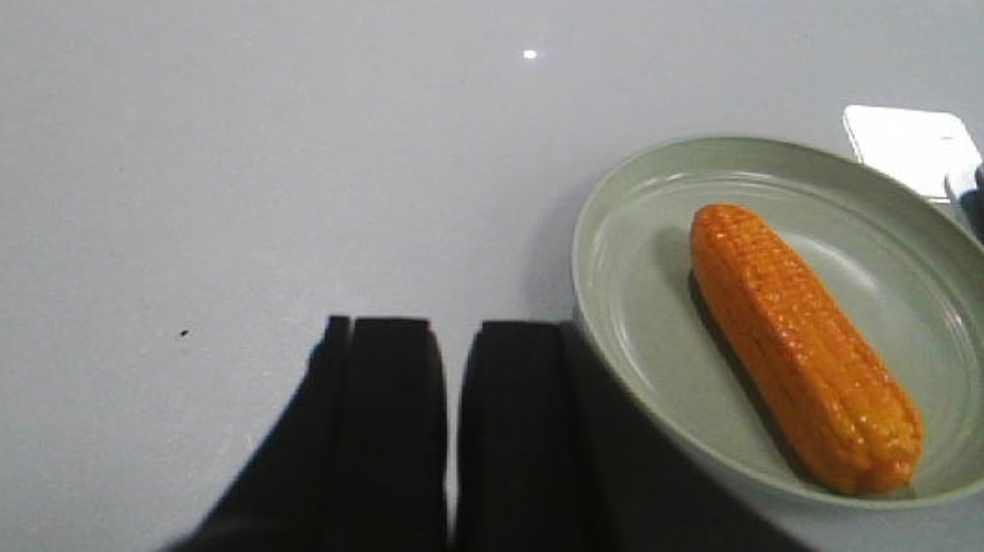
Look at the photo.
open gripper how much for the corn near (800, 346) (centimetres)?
about 4.8 centimetres
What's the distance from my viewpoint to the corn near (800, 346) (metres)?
about 0.361 metres
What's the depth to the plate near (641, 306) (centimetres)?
about 40.8 centimetres
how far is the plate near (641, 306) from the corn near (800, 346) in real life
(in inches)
about 2.8 inches
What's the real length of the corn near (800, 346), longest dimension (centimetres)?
about 13.1 centimetres
